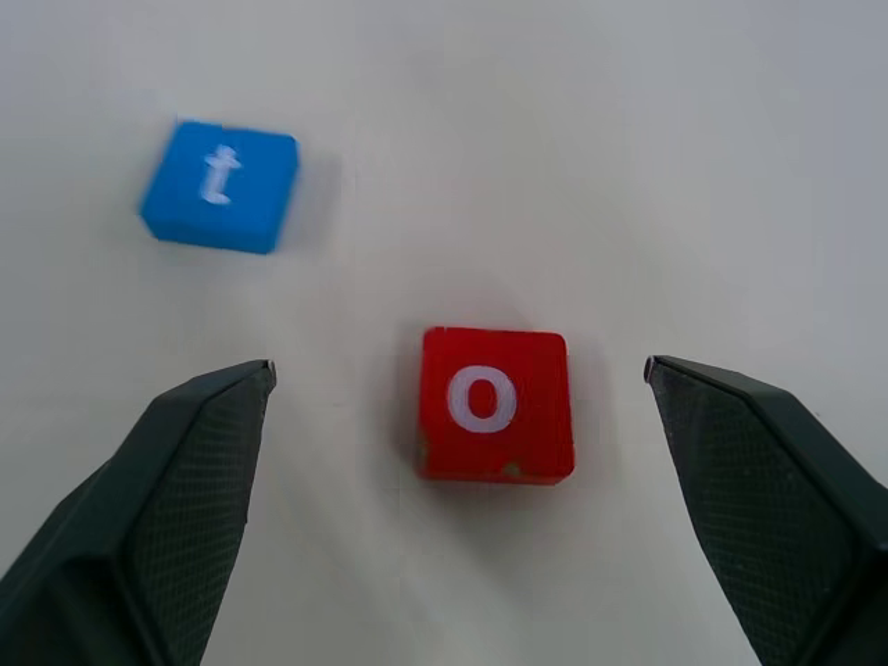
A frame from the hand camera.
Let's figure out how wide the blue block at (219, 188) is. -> Approximately 3.4cm
